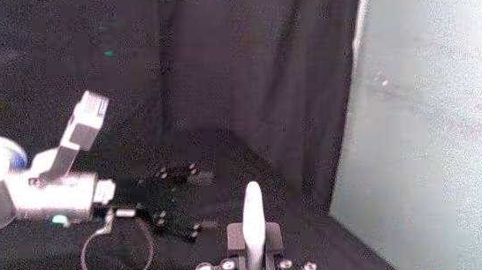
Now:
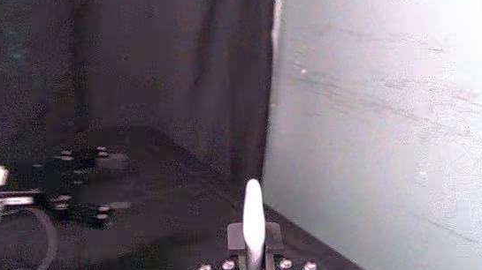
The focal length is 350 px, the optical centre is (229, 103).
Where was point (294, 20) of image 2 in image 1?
[377, 30]
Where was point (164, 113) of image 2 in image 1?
[240, 117]
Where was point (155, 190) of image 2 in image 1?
[234, 199]
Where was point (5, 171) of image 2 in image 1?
[114, 185]
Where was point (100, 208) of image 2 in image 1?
[194, 227]
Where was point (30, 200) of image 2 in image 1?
[134, 214]
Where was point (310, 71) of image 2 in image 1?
[393, 83]
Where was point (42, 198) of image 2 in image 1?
[144, 213]
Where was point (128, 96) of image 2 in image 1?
[208, 100]
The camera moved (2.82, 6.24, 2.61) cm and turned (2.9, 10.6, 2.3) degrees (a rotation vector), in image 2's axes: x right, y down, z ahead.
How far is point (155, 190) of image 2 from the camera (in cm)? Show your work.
Same point in image 1: (234, 199)
Lens distortion: small
Without the rotation = (234, 199) rotated by (-2.9, -10.6, -2.3) degrees = (173, 221)
Parallax in y = 221 - 190 = 31 px
Pixels from centre = 221 - 103 = 118 px
Depth = (focal length * move down - pixels from centre * move ahead) / parallax = (350 * 6.24 - 118 * 2.61) / 31 = (2184 - 307.98) / 31 = 1876.02 / 31 = 60.5 cm
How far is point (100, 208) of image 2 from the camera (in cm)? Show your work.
Same point in image 1: (194, 227)
Lens distortion: small
Without the rotation = (194, 227) rotated by (-2.9, -10.6, -2.3) degrees = (131, 255)
Parallax in y = 255 - 208 = 47 px
Pixels from centre = 255 - 103 = 152 px
Depth = (focal length * move down - pixels from centre * move ahead) / parallax = (350 * 6.24 - 152 * 2.61) / 47 = (2184 - 396.72) / 47 = 1787.28 / 47 = 38.0 cm
